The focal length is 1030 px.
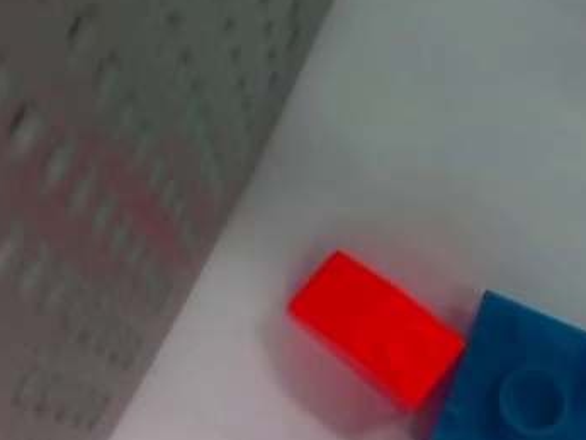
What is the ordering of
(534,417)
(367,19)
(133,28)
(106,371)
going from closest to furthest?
1. (133,28)
2. (106,371)
3. (534,417)
4. (367,19)

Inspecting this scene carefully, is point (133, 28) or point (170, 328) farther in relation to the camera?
point (170, 328)

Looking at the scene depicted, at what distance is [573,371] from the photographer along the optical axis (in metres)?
0.198

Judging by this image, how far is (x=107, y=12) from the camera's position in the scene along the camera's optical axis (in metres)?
0.100

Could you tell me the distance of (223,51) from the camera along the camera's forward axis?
146mm

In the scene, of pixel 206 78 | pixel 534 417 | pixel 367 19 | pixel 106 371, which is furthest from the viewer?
pixel 367 19

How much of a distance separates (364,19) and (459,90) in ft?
0.087

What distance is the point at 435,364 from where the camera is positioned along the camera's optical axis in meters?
0.191

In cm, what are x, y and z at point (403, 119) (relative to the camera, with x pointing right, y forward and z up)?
(2.4, 22.1, 2.2)

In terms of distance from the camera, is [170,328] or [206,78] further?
[170,328]

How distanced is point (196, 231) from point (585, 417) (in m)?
0.082

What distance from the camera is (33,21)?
0.086 metres

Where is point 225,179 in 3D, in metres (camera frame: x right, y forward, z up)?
(-0.012, 0.186, 0.007)

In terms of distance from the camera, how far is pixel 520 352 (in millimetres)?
200

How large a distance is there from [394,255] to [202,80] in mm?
83

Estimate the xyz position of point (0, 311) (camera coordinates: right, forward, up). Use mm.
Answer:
(-30, 111, -9)

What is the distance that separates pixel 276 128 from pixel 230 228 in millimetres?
24

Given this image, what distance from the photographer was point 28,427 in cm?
13.9

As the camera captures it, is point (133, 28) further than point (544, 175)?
No

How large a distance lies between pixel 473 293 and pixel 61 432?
90 mm

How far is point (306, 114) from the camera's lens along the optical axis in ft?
0.727

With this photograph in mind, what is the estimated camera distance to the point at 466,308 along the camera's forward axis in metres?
0.211

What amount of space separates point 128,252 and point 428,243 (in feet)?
0.280
